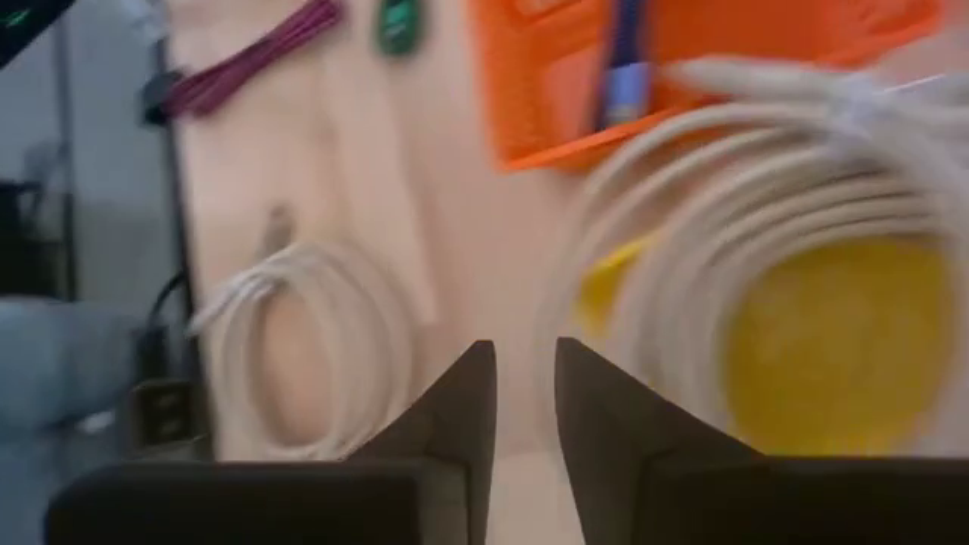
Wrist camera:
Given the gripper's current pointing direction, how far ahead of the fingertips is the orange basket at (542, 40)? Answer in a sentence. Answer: The forward offset of the orange basket at (542, 40) from the gripper's fingertips along the gripper's pointing direction is 7.5 in.
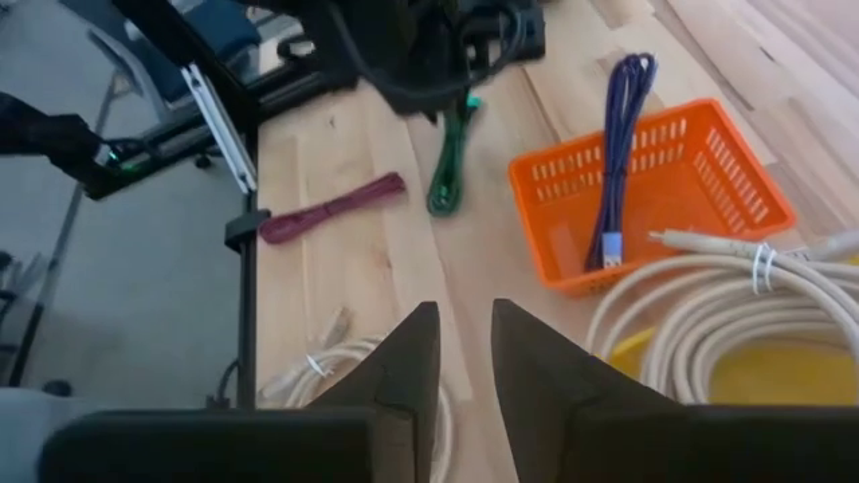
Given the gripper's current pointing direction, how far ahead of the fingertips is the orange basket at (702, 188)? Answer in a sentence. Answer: The forward offset of the orange basket at (702, 188) from the gripper's fingertips along the gripper's pointing direction is 9.1 in.
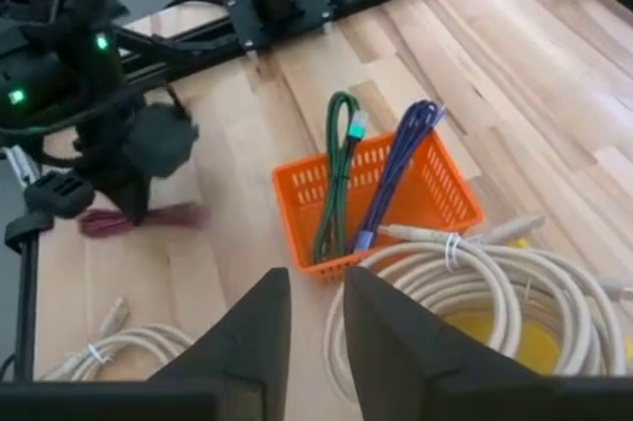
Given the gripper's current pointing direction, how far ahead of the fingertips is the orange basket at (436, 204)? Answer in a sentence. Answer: The forward offset of the orange basket at (436, 204) from the gripper's fingertips along the gripper's pointing direction is 12.0 in.
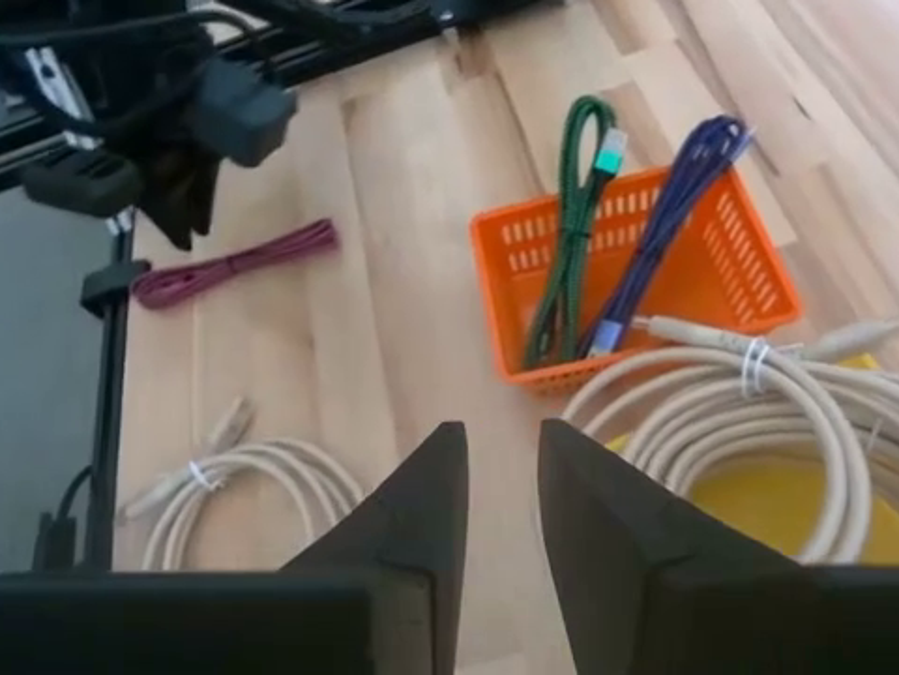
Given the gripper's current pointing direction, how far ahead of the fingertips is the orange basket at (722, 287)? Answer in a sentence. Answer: The forward offset of the orange basket at (722, 287) from the gripper's fingertips along the gripper's pointing direction is 10.1 in.
